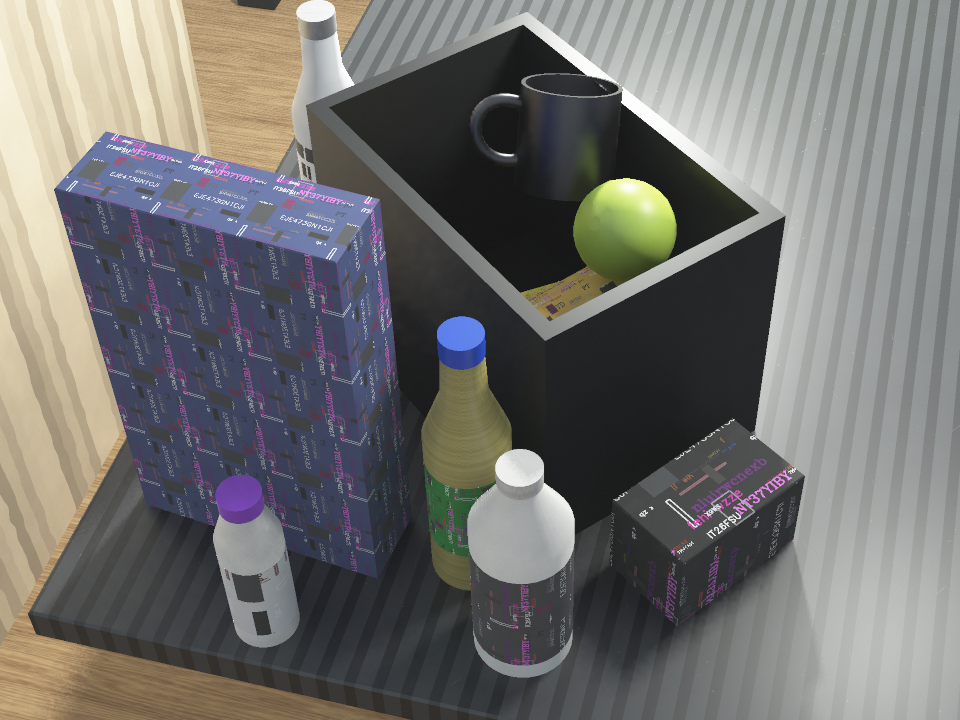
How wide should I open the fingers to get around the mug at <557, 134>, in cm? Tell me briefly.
The real-world width of the mug at <557, 134> is close to 10.9 cm.
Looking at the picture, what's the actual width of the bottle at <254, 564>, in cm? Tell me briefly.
The real width of the bottle at <254, 564> is roughly 4.4 cm.
